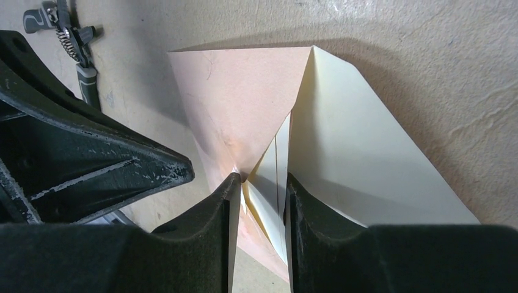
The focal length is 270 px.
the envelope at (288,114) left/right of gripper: right
